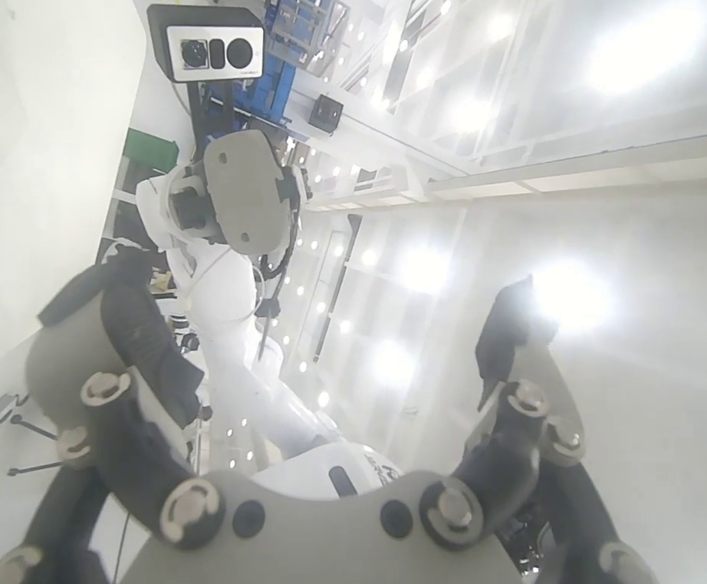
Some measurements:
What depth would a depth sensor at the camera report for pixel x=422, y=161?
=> Approximately 13.6 feet.
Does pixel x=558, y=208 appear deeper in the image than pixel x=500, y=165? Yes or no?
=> No.
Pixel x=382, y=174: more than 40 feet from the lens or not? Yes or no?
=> No.
